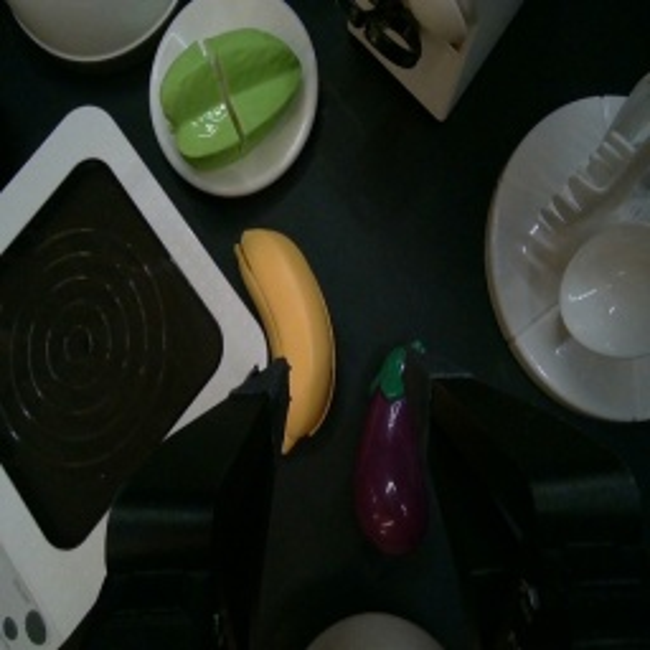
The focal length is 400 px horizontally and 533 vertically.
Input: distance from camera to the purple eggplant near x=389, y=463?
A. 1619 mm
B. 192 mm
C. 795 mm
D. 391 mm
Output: B. 192 mm
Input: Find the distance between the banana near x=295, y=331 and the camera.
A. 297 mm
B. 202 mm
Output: B. 202 mm
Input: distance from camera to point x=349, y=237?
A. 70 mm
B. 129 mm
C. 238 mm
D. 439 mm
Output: C. 238 mm
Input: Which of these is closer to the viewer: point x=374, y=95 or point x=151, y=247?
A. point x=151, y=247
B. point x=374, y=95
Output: A. point x=151, y=247
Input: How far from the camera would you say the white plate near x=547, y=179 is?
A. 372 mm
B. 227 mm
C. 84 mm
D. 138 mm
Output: B. 227 mm
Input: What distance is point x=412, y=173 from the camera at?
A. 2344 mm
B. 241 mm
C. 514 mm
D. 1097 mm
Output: B. 241 mm
